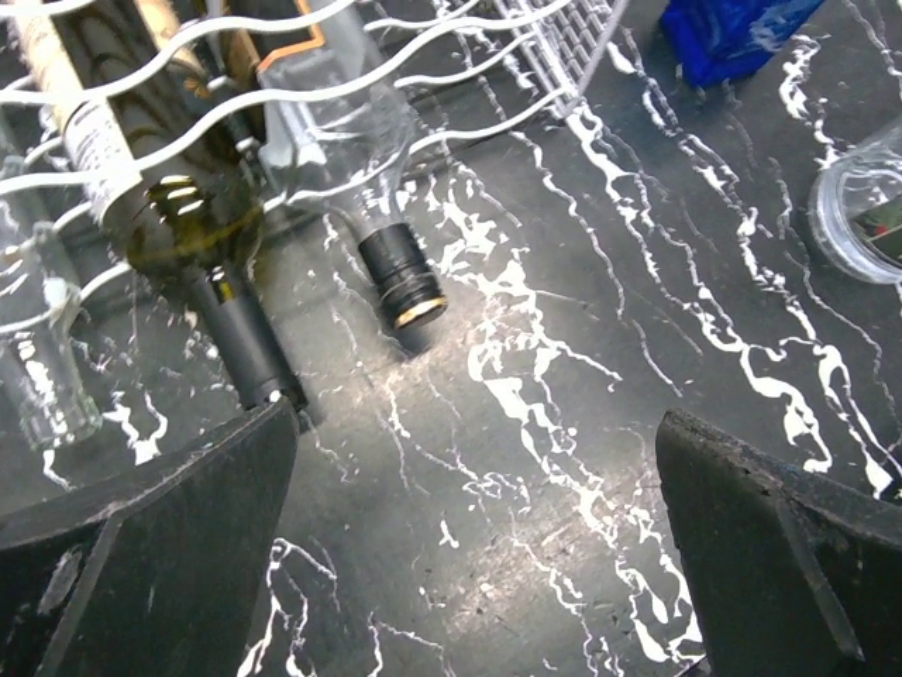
<question>To put the dark bottle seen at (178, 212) where the black cap seen at (406, 282) is, should it go right or left in the photo?</question>
<answer>Right.</answer>
<question>Considering only the vertical axis of the image, is the wine rack seen at (543, 31) down or up from the dark bottle?</question>
<answer>Up.</answer>
<question>With respect to the wine rack seen at (543, 31), what is the relative position of the black cap seen at (406, 282) along the camera's left/right, up/down and forward/back axes? [centimetres]</question>
<answer>7.4 centimeters to the left / 16.6 centimeters down / 8.7 centimeters back.</answer>
<question>Is the black cap seen at (406, 282) more than 5 centimeters wide? Write 1 for yes and 0 for no.</question>
<answer>0</answer>
